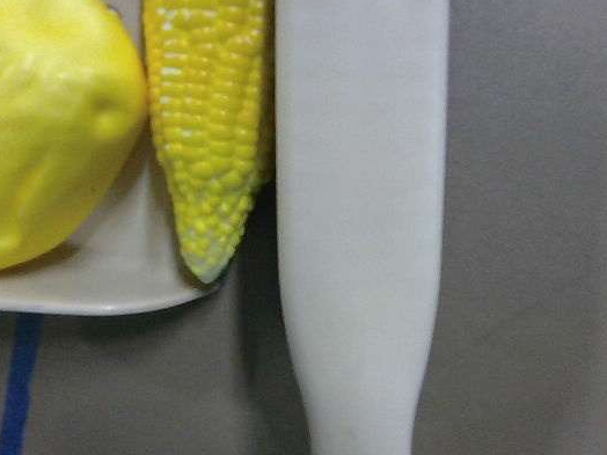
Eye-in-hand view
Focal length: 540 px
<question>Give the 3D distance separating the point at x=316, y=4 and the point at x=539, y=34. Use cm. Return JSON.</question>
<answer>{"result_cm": 9.5}</answer>
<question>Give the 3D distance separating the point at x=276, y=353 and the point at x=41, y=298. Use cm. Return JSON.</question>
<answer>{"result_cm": 7.8}</answer>
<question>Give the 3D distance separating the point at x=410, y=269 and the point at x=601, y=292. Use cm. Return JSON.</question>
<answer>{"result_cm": 9.3}</answer>
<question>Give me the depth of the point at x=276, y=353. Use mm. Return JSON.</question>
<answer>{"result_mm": 188}</answer>
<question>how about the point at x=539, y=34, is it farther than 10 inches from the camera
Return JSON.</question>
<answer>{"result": false}</answer>
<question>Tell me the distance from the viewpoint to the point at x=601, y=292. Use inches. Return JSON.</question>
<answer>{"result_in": 6.8}</answer>
